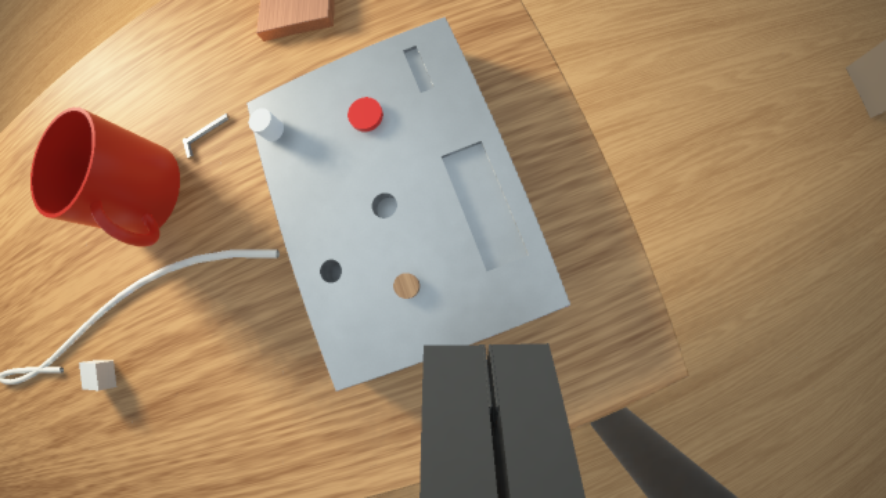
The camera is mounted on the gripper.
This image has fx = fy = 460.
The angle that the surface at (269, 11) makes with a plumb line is 90 degrees.
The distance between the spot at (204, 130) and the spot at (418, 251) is 9 inches.
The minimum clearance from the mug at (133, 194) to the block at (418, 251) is 4 inches.
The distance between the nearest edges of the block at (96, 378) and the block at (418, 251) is 10 inches.
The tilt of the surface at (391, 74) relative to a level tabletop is 0 degrees.
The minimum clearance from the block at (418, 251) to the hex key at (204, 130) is 2 inches.
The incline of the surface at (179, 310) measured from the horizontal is 0 degrees.
